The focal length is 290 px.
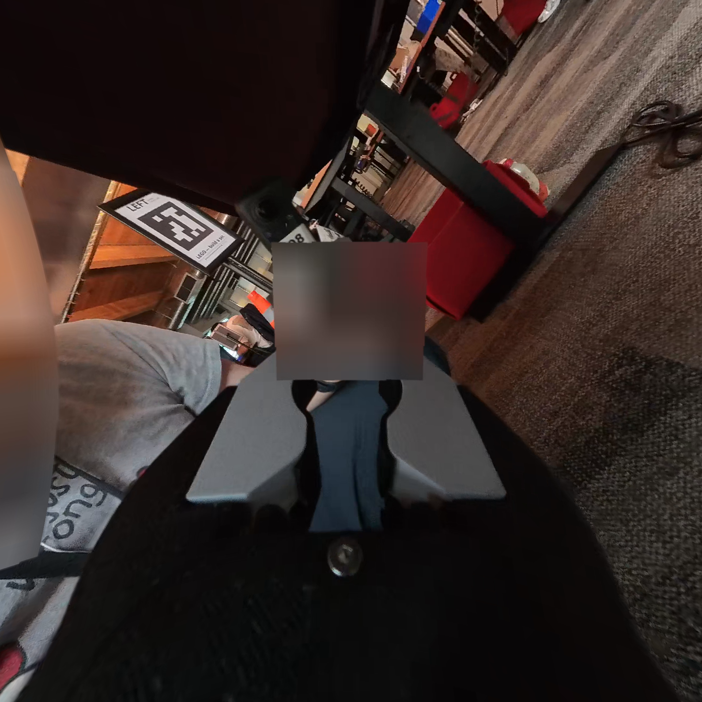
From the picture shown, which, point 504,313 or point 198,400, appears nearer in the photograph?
point 198,400

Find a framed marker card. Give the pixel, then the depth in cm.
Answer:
[171,227], 88.2 cm

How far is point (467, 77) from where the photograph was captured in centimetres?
322.4

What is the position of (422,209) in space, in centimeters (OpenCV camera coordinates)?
(61.7, -122.2, 254.1)

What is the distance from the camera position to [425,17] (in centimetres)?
230.7

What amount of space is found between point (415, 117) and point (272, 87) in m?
0.497

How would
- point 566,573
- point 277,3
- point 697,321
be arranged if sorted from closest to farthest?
1. point 566,573
2. point 277,3
3. point 697,321

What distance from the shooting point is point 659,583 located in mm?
344

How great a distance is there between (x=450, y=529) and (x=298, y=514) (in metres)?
0.304

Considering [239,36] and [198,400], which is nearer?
[239,36]

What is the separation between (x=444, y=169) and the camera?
2.543 ft

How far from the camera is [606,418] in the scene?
1.590 ft

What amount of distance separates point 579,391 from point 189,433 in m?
0.661

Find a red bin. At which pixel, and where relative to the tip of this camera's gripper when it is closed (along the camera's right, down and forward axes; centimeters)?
[463, 265], offset (35.8, -25.5, 77.7)

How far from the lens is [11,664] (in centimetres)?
19.2

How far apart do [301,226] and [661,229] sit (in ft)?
2.378

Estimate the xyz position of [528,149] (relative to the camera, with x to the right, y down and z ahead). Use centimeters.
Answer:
(78.9, -89.7, 131.2)

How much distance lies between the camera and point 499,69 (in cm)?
257.9

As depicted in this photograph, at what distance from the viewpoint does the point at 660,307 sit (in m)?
0.502
